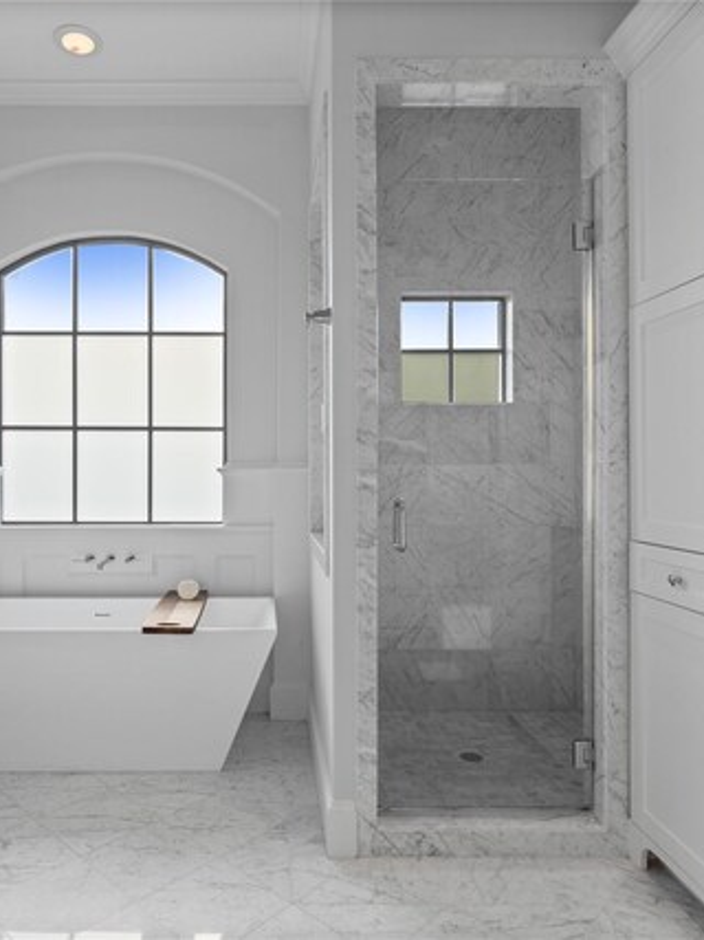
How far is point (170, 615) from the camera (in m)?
3.113
